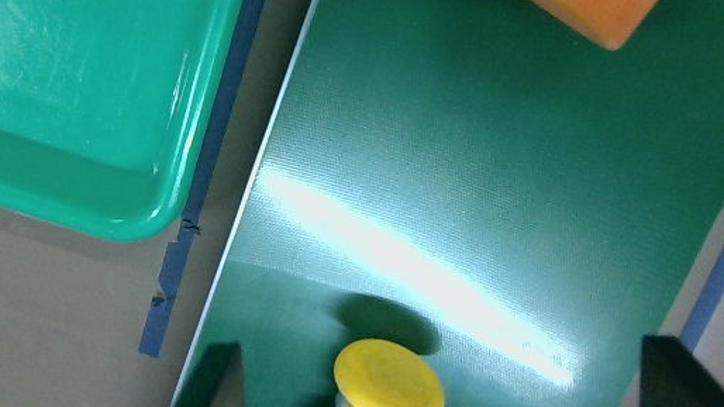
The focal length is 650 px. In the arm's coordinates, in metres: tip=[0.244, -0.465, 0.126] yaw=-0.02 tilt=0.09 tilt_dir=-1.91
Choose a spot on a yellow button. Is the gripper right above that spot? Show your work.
Yellow button: at (383, 379)
Going straight down, the gripper lands at: (430, 257)
Offset right in the image ≈ -0.016 m
Offset up in the image ≈ -0.038 m
Image right, in the arm's axes = (cos(yaw), sin(yaw)) = (cos(-0.02), sin(-0.02)) = (1.000, -0.020)
Image up, in the arm's axes = (-sin(yaw), cos(yaw)) = (0.020, 1.000)
Move = offset right * image right + offset up * image up = -0.016 * (1.000, -0.020) + (-0.038) * (0.020, 1.000) = (-0.017, -0.038) m
Target = tip + move = (0.244, -0.465) + (-0.017, -0.038) = (0.227, -0.503) m
Length of the move = sqrt((-0.017)^2 + (-0.038)^2) = 0.042 m
Lined up (within 0.02 m)? 0.042 >= 0.02, so no
